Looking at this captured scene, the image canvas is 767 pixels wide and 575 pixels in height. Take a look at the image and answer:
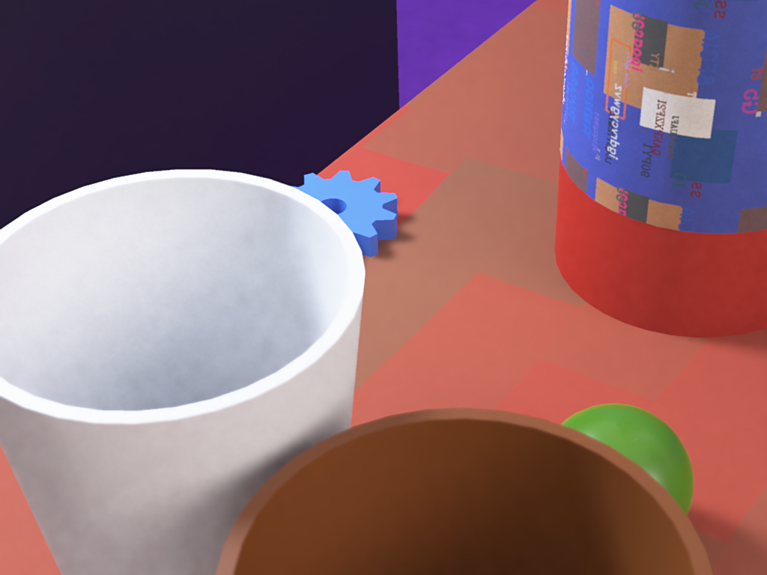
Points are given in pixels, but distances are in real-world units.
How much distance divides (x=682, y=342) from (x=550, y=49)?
197mm

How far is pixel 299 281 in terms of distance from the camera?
0.989 ft

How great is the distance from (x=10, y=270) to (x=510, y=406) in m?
0.166

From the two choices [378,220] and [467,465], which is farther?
[378,220]

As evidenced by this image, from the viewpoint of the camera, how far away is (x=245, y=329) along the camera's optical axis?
319mm

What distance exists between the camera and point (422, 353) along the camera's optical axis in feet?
1.366

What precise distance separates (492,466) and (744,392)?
0.530 ft

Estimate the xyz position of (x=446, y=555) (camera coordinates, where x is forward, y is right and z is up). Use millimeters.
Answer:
(273, 13, -55)

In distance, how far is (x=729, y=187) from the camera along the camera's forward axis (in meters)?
0.384

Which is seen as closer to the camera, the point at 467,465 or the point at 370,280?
the point at 467,465

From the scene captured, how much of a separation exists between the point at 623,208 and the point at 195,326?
146mm

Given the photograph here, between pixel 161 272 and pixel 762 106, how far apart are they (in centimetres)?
17.2

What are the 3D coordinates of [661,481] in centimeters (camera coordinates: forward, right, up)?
(32.5, 6.8, -4.7)

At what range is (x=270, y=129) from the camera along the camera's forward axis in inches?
38.96

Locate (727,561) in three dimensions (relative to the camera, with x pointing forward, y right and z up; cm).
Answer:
(34.7, 8.9, -7.1)

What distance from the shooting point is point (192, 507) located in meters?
0.256

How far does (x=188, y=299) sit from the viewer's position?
0.317m

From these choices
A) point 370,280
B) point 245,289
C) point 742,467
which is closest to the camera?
point 245,289

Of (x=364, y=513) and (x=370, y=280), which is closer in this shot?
(x=364, y=513)

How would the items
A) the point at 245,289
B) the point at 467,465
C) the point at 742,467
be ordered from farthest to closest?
1. the point at 742,467
2. the point at 245,289
3. the point at 467,465

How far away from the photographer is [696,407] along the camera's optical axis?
0.393 m

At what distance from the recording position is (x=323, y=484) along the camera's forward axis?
0.829 ft

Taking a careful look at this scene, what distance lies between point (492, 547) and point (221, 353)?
3.51 inches
